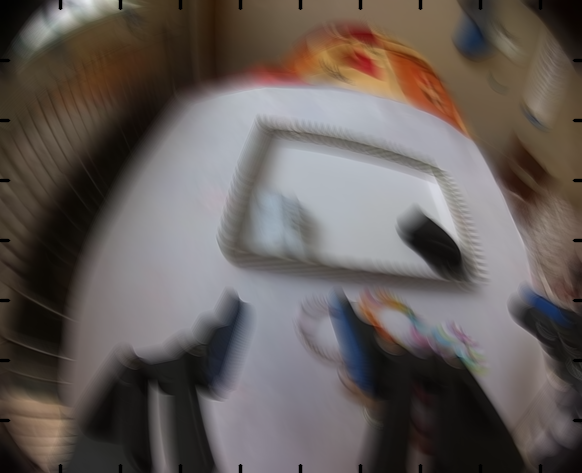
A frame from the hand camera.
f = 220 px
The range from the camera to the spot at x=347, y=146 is 33.9 cm.
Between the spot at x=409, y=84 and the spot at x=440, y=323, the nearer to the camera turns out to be the spot at x=440, y=323.
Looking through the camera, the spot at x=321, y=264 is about 21.2 cm away.
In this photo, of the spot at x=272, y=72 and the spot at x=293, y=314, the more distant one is the spot at x=272, y=72.
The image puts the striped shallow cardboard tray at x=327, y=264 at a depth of 21.0 cm.
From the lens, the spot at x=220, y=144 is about 32.8 cm away.
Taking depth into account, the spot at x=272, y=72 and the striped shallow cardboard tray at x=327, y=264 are 43.0 cm apart.
